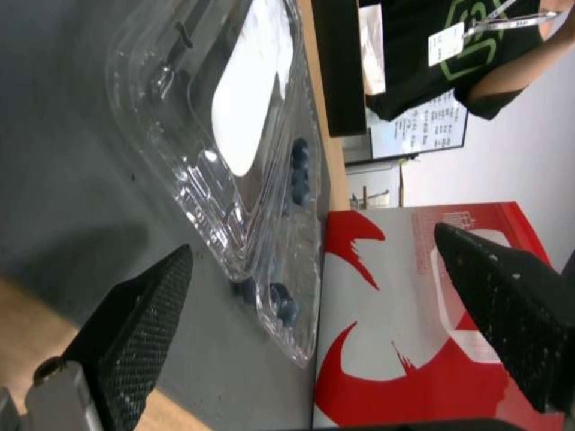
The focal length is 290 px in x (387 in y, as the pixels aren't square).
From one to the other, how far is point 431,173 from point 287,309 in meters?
3.288

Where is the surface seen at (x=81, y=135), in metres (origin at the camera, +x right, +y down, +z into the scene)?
(-0.067, -0.020, 0.095)

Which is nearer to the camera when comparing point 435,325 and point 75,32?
point 75,32

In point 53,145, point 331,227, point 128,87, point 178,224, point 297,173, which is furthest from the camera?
point 331,227

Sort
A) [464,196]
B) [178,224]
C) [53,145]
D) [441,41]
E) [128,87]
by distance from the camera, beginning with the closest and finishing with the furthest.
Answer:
[53,145] < [128,87] < [178,224] < [441,41] < [464,196]

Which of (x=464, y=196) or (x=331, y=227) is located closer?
(x=331, y=227)

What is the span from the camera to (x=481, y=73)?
3.192ft

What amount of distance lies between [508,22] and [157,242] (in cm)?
117.8

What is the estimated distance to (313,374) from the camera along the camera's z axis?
1.202 ft

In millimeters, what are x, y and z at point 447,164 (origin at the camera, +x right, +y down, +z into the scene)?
(1694, -416, 3019)

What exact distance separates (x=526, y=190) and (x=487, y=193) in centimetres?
34.5

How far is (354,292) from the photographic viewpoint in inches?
16.22

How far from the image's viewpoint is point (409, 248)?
423 millimetres

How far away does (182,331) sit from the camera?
0.436 ft

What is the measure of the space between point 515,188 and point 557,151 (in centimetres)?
40.4

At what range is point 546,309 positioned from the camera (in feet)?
0.226

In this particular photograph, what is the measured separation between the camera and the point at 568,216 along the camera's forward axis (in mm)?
2987

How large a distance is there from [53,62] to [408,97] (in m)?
1.114

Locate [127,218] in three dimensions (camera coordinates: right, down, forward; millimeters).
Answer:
(-60, 0, 110)

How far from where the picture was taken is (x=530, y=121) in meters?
2.691

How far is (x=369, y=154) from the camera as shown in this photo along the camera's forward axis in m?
3.401

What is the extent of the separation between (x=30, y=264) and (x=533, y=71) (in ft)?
4.015

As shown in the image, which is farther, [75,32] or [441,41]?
[441,41]
